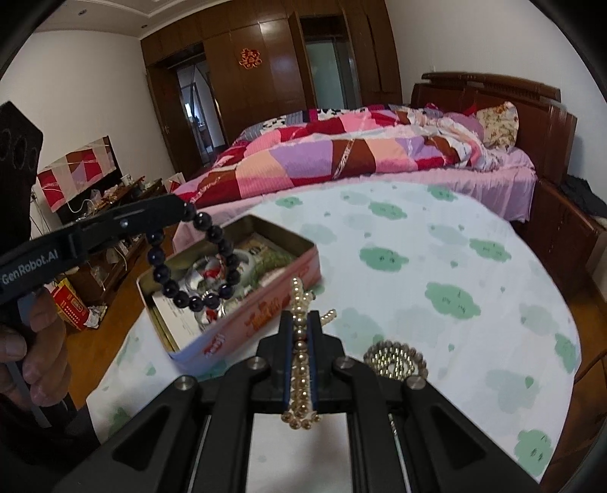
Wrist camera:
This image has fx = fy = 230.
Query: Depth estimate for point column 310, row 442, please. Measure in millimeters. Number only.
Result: 141
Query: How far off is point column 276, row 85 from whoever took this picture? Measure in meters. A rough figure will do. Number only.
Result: 2.51
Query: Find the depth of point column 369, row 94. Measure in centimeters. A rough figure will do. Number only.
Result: 252
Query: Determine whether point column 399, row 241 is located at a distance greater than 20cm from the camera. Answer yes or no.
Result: yes
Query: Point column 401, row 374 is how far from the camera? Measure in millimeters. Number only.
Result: 168
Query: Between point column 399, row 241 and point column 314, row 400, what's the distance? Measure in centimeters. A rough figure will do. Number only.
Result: 29
